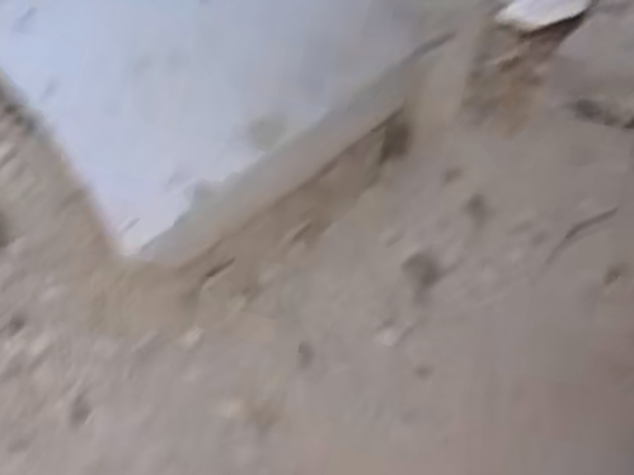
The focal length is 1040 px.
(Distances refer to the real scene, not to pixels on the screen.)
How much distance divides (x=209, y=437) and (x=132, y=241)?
0.370 feet

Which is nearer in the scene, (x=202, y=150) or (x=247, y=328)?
(x=202, y=150)

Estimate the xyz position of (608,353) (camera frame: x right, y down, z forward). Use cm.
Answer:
(14.6, 5.9, 53.9)

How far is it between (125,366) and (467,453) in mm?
177

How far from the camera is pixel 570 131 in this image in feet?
1.841

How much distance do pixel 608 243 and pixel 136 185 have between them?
0.796 ft

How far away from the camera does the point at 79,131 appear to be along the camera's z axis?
47.4cm

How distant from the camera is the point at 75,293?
1.695 ft

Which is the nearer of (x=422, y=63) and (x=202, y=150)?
(x=202, y=150)

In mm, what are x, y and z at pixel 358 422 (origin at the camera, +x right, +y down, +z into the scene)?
(21, 93, 522)

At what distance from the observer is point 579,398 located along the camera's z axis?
534 mm

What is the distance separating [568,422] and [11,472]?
0.280m

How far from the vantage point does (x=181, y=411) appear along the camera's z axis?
513 millimetres

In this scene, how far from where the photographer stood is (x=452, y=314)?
53.6 cm

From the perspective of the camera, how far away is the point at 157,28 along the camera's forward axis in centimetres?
48.8

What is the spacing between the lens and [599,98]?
22.05 inches

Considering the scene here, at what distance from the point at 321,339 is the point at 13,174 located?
182 mm

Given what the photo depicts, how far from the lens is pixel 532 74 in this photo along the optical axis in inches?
22.31

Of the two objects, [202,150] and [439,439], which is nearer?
[202,150]

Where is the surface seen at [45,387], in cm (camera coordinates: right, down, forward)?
(-13.6, 7.5, 50.9)

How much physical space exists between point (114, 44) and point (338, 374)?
0.643 ft
